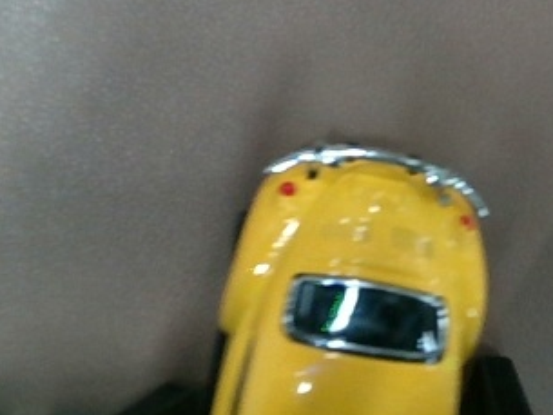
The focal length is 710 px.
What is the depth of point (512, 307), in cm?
14.6
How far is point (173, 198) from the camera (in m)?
0.132
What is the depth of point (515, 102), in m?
0.140
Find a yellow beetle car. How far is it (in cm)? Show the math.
Pixel: (356, 290)
Edge pixels: (227, 338), (459, 386)
Span in pixels = √((459 - 227)² + (386 - 338)²) = 237 px
Real span ≈ 4.2 cm
Depth = focal length × real span / span in pixels = 710 × 4.2 / 237 = 12.6 cm
